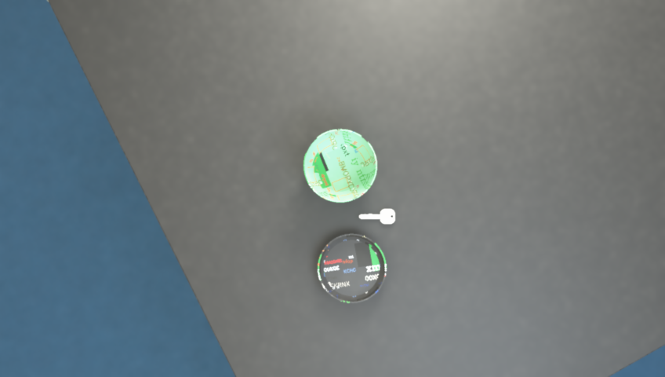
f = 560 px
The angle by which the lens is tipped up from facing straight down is 7°.
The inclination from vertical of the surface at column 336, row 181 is 90°.
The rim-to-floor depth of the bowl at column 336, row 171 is 1.9 in.
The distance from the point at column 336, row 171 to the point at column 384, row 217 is 4.1 in.
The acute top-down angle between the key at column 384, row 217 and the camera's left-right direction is 0°.
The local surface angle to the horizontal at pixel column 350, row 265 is 0°.
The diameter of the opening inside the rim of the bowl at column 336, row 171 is 4.2 in.
